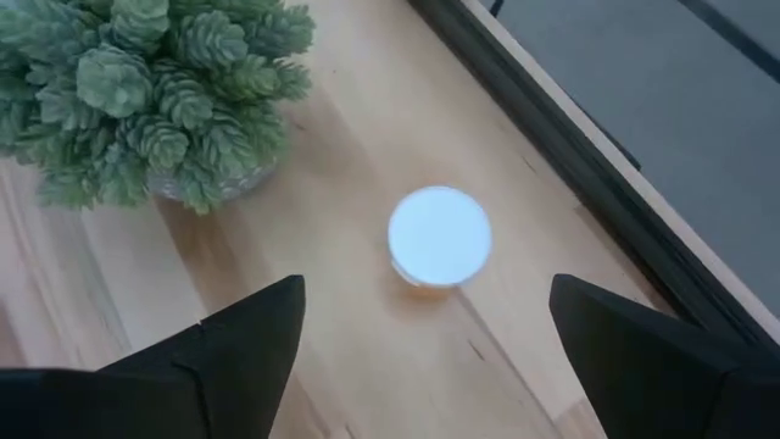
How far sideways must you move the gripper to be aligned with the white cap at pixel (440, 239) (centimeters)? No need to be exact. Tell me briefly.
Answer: Looks like 1 centimetre to the right.
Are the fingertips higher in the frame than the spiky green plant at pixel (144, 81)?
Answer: No.
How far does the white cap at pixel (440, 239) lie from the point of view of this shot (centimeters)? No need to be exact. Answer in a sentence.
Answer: That's 17 centimetres.
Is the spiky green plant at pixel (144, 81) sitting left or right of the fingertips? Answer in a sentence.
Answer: The answer is left.
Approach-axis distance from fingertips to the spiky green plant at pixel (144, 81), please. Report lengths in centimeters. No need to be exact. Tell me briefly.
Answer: Looks like 5 centimetres.
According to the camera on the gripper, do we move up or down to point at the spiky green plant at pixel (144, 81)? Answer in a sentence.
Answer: Go up to aim at the spiky green plant at pixel (144, 81).
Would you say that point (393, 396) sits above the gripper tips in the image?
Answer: No.
